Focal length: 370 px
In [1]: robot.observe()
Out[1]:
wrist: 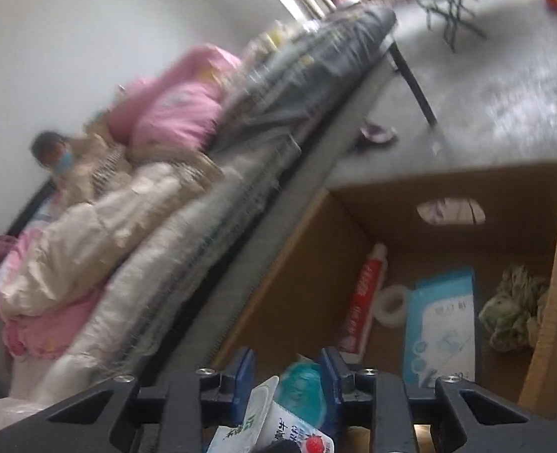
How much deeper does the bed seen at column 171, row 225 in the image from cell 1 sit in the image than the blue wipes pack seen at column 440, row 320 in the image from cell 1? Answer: ~14.6 inches
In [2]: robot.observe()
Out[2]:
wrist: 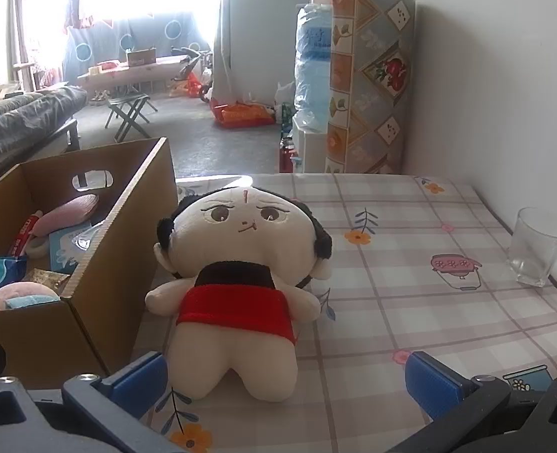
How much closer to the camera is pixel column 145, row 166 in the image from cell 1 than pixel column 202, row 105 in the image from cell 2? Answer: 85.3 inches
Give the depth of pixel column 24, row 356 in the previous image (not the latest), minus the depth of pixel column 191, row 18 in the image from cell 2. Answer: -96.5 inches
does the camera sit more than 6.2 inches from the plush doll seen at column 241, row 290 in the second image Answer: Yes
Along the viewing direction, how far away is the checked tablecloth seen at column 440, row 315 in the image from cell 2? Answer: ~13.7 inches
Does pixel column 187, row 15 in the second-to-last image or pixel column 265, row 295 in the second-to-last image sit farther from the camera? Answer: Pixel column 187, row 15 in the second-to-last image
